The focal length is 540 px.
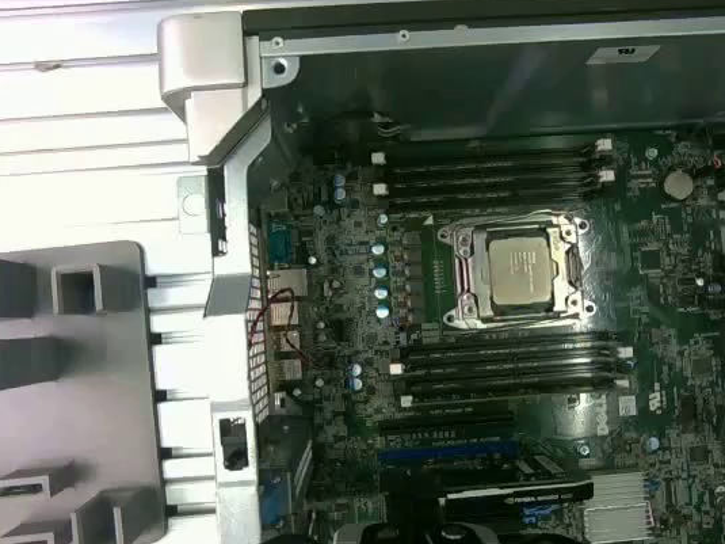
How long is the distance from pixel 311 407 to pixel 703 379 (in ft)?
0.870

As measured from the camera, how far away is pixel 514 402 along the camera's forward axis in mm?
351

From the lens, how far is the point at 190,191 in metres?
0.226

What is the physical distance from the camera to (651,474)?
34.7cm

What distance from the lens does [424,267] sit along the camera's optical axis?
359mm

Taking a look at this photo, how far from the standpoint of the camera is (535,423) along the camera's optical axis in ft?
1.149

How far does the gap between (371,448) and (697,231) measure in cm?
26.5

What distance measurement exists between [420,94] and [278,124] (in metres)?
0.077

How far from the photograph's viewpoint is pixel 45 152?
38.5 cm

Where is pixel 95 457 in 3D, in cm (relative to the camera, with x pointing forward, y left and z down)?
(36.2, 18.2, 12.6)

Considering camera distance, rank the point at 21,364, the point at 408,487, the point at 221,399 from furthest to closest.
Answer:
the point at 21,364 → the point at 221,399 → the point at 408,487

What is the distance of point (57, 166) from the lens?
38.4 cm

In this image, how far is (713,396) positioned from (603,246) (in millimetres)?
126

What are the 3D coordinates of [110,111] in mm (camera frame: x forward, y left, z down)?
(386, 178, -113)

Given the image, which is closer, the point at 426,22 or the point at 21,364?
the point at 426,22

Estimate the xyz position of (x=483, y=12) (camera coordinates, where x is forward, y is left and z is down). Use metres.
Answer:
(0.216, -0.048, -0.103)

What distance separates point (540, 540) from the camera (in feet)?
0.360

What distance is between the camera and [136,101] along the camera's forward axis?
15.22 inches

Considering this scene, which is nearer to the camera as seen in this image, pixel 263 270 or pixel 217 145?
pixel 217 145

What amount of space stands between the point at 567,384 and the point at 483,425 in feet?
0.204

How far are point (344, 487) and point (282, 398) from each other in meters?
0.075

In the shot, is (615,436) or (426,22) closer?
(426,22)

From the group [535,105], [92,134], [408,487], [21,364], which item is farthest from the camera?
[92,134]
